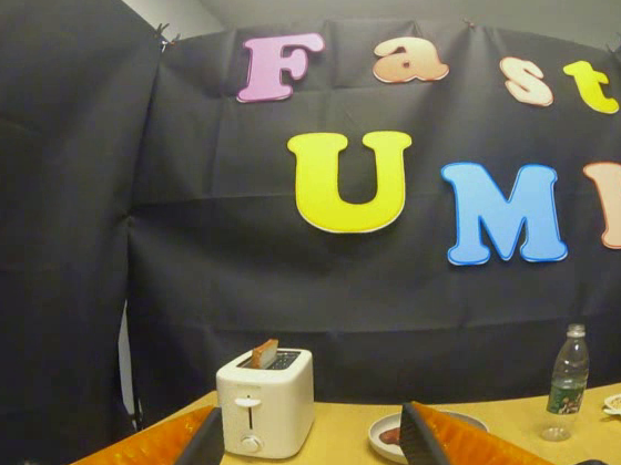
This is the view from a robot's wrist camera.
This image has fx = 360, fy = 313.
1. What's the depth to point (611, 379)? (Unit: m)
Point (611, 379) sits about 0.650 m away.
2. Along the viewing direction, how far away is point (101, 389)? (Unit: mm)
689 mm, roughly.
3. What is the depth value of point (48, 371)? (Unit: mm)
Point (48, 371) sits about 568 mm away.
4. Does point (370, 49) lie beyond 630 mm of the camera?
Yes
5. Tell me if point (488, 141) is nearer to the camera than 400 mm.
No
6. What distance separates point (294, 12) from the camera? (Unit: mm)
About 1984 mm from the camera.
